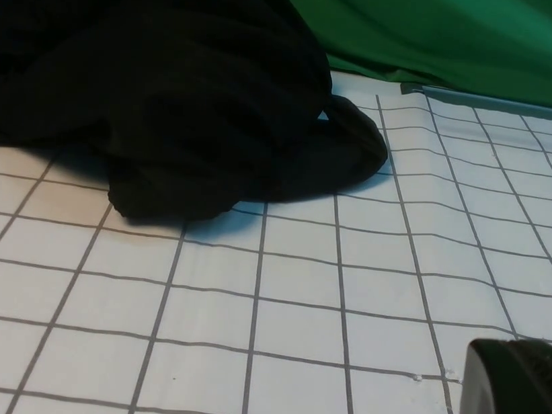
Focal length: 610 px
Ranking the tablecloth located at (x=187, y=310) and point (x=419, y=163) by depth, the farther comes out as point (x=419, y=163).
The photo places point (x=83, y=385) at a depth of 27.2cm.
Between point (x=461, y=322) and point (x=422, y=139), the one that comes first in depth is point (x=461, y=322).
